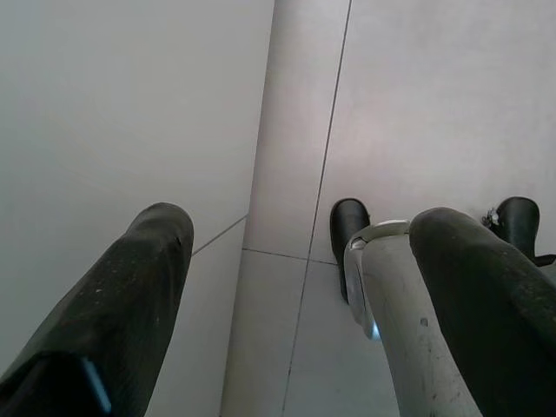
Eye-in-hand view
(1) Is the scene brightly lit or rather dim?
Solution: The scene is rather dim, with soft, greyish light.
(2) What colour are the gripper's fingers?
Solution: The gripper's fingers are black.
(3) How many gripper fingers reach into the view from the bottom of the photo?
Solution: Two fingers
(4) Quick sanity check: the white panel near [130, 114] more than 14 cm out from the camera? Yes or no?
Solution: yes
